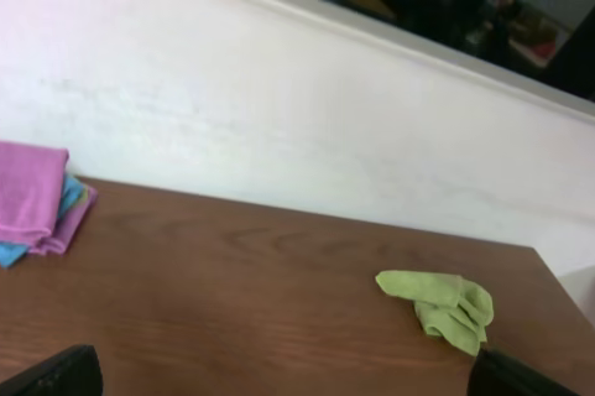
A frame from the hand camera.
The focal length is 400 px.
From the bright blue cloth seen at x=4, y=253 to the purple cloth seen at x=1, y=204 it is 2.7 inches.
The span of the lime-green cloth seen at x=453, y=302 along its longest direction is 9.3 inches.
